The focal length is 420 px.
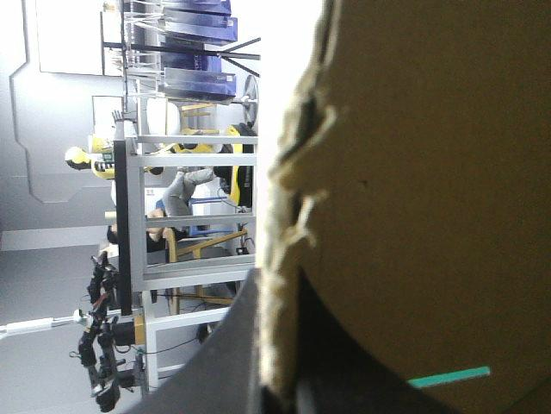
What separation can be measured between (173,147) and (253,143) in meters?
0.62

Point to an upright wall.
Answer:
(413, 172)

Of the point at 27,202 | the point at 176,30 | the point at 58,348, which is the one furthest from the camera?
the point at 27,202

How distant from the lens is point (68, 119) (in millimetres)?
4085

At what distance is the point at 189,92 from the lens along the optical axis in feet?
6.67

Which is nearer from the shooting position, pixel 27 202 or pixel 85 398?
pixel 85 398

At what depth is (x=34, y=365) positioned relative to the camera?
9.863ft

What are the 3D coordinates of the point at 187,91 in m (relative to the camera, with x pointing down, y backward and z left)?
(-0.447, -2.029, 0.403)

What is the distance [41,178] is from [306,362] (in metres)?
4.76

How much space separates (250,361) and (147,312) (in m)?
1.95

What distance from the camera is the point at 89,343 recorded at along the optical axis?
5.859 ft

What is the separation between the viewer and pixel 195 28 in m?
2.03

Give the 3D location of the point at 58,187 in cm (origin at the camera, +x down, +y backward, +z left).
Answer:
(1.8, -429.8, 213.1)

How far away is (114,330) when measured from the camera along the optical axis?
5.969 feet

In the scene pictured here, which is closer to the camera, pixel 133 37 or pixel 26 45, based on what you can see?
pixel 133 37

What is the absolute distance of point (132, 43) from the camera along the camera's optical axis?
206.9 centimetres

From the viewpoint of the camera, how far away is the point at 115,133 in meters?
1.83

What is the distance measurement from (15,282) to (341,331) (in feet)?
14.61
